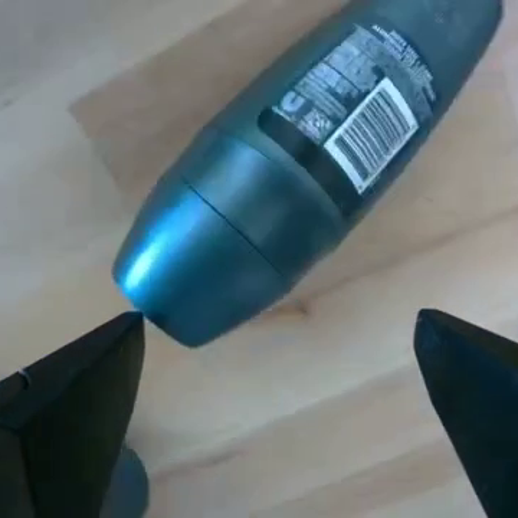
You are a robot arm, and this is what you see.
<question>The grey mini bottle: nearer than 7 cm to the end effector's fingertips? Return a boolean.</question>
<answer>True</answer>
